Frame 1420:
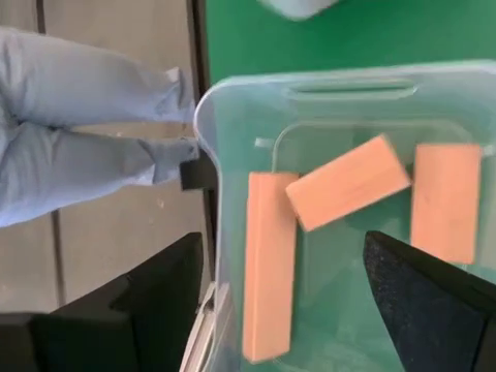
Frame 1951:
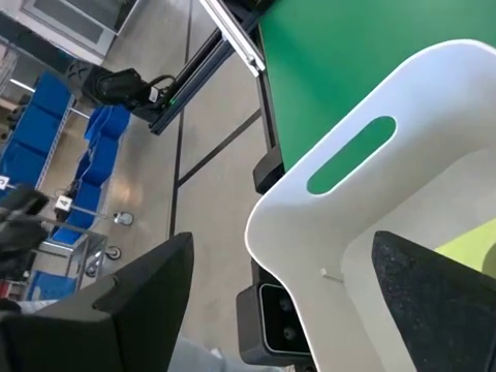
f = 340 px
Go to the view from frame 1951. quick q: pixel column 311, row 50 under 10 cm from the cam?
no
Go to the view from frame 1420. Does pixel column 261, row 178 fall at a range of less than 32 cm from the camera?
yes
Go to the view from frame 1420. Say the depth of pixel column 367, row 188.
Estimated at 17.5 cm.
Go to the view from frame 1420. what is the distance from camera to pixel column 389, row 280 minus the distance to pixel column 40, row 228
I'd say -166.4 cm.
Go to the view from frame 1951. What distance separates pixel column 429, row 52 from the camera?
13.4 cm from the camera.
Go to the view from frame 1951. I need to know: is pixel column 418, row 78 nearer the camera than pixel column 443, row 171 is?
yes
